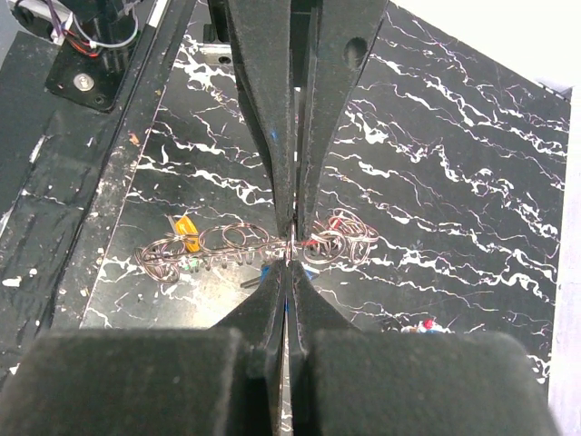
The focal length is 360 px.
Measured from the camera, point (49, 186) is 379 millimeters away.
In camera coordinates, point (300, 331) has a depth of 76 millimeters.
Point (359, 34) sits 114 millimeters from the camera.
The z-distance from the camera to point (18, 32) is 385 millimeters.
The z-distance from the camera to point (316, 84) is 122 millimeters.
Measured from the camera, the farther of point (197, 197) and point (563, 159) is point (563, 159).
